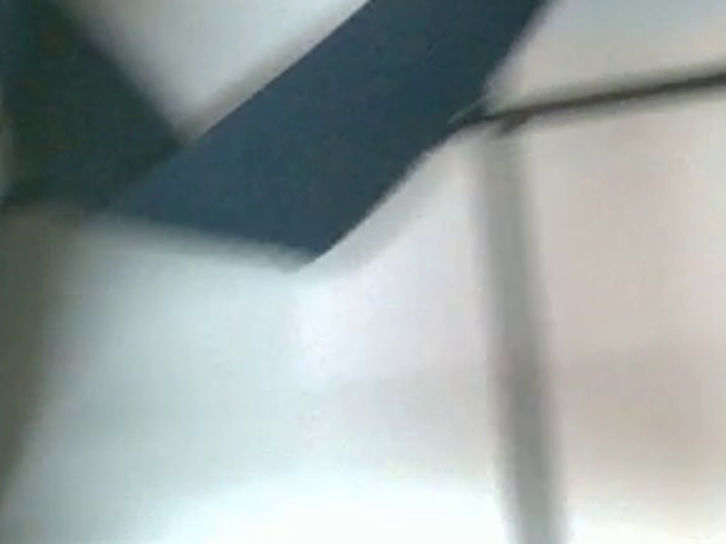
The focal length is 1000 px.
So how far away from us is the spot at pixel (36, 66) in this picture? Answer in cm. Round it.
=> 17
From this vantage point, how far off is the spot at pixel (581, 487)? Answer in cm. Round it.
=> 13
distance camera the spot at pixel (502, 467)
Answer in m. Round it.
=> 0.14
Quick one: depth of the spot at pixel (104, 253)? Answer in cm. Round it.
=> 16
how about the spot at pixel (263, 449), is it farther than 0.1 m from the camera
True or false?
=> true
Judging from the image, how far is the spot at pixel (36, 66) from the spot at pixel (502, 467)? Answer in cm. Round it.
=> 10
